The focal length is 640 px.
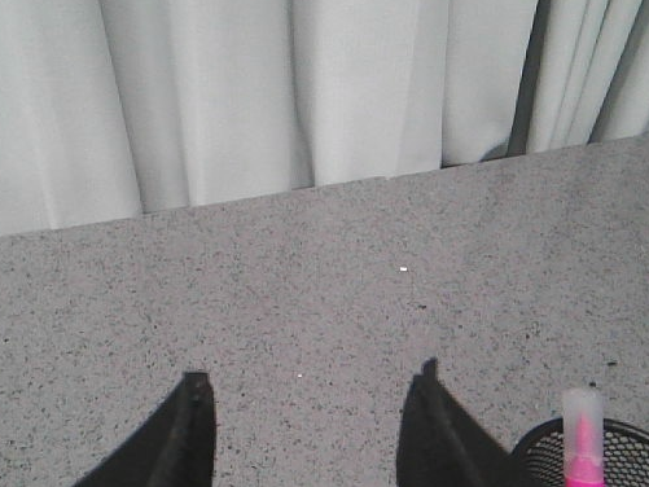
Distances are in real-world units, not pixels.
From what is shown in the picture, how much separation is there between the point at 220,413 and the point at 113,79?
241 millimetres

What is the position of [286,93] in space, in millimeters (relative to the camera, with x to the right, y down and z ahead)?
(-31, -122, 520)

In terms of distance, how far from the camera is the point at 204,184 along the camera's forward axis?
1.713 ft

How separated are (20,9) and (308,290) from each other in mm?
257

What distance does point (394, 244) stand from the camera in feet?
1.687

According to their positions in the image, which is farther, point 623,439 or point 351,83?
point 351,83

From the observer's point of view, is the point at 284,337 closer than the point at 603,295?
Yes

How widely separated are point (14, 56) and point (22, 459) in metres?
0.239

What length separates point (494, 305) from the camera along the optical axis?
468 mm

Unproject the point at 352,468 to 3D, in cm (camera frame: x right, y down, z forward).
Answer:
(1.6, 12.4, 35.5)

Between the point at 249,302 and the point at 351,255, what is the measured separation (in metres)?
0.095

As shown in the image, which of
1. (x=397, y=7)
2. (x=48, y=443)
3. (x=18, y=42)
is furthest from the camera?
(x=397, y=7)

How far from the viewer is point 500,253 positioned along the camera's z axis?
0.517m

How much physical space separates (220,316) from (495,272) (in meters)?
0.213

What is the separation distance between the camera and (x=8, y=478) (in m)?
0.333

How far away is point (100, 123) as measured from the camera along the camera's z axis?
45.1cm

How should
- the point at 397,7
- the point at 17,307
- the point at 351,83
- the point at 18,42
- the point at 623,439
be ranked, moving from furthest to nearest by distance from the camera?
the point at 351,83, the point at 397,7, the point at 17,307, the point at 18,42, the point at 623,439

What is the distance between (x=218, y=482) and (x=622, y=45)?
1.860 ft

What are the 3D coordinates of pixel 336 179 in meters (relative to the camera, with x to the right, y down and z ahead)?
(0.011, -0.058, 0.578)

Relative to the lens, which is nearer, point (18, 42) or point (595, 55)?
point (18, 42)

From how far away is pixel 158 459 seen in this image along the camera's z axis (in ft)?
0.265

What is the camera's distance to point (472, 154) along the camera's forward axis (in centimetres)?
67.2

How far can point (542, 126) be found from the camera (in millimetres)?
656
